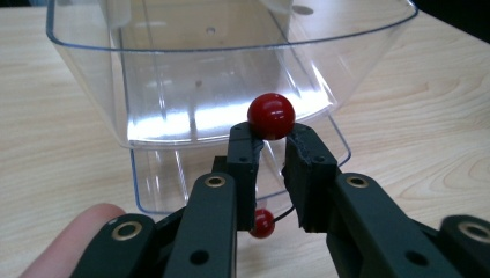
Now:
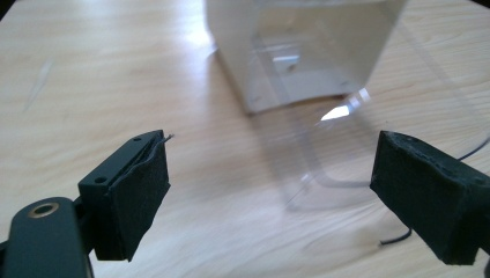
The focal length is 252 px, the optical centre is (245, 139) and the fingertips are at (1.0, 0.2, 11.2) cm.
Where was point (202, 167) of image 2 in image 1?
[87, 181]
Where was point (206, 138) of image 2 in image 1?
[100, 152]
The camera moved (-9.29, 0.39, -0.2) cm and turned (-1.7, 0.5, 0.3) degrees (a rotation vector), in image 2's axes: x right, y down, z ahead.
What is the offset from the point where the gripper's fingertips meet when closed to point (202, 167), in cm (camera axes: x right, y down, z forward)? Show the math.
Same point in image 1: (87, 181)
Lens distortion: small
Corrected for the turn = (87, 181) rotated by (1.7, -0.5, -0.3) degrees = (85, 174)
Disparity in x = 85 − 202 = -117 px
Pixels from centre = 85 − 245 = -160 px
Depth = (focal length × move right − pixels from centre × move ahead) / disparity = (252 × (-9.29) − (-160) × (-0.2)) / (-117) = (-2341.08 − 32) / (-117) = -2373.08 / (-117) = 20.3 cm
Right of the camera = (x − centre x) × depth / focal length = (202 − 245) × 20.3 / 252 = -3.5 cm
Down from the camera = (y − centre y) × depth / focal length = (167 − 139) × 20.3 / 252 = 2.3 cm
From the fingertips = (right, down, depth) − fingertips = (-3.5, 2.3, 20.3) − (1.0, 0.2, 11.2) = (-4.5, 2.1, 9.1) cm
Between the fingers? no
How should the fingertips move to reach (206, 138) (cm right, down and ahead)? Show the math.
Same point in image 1: (100, 152)
Lens distortion: small
Corrected for the turn = (100, 152) rotated by (1.7, -0.5, -0.3) degrees = (97, 145)
Disparity in x = 97 − 206 = -109 px
Pixels from centre = 97 − 245 = -148 px
Depth = (focal length × move right − pixels from centre × move ahead) / disparity = (252 × (-9.29) − (-148) × (-0.2)) / (-109) = (-2341.08 − 29.6) / (-109) = -2370.68 / (-109) = 21.7 cm
Right of the camera = (x − centre x) × depth / focal length = (206 − 245) × 21.7 / 252 = -3.4 cm
Down from the camera = (y − centre y) × depth / focal length = (138 − 139) × 21.7 / 252 = -0.1 cm
From the fingertips = (right, down, depth) − fingertips = (-3.4, -0.1, 21.7) − (1.0, 0.2, 11.2) = (-4.4, -0.3, 10.5) cm
Between the fingers? no
